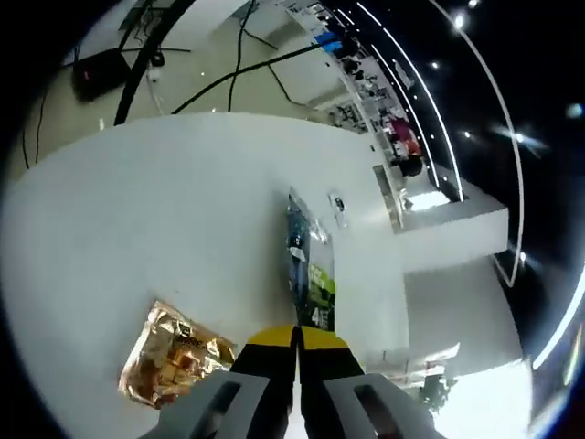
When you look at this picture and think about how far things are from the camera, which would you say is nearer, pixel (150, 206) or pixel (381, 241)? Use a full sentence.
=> In the comparison between pixel (150, 206) and pixel (381, 241), the closer to the camera is pixel (150, 206).
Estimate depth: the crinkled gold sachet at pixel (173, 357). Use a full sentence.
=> The crinkled gold sachet at pixel (173, 357) has a depth from the camera of 81 mm.
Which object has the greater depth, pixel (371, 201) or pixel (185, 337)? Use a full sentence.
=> Between pixel (371, 201) and pixel (185, 337), the greater distance from the camera belongs to pixel (371, 201).
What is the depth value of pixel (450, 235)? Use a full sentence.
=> Along the camera's viewing axis, pixel (450, 235) is 2053 mm out.
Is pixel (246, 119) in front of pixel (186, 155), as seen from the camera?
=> no
